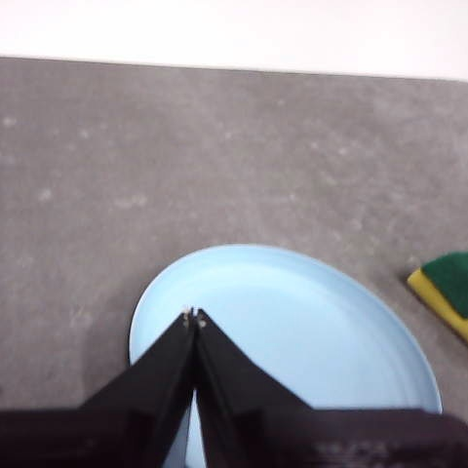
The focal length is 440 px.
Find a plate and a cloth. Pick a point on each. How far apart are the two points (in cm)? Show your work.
Plate: at (294, 341), depth ≈ 32.0 cm
Cloth: at (465, 298), depth ≈ 36.5 cm
Offset in the image plane ≈ 15.1 cm
Depth offset = 36.5 - 32.0 = 4.5 cm
Straight-line distance = sqrt(offset in the image plane^2 + depth offset^2) = sqrt(15.1^2 + 4.5^2) = 15.8 cm
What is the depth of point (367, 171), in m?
0.565
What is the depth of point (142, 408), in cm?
7.8
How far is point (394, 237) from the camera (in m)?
0.461
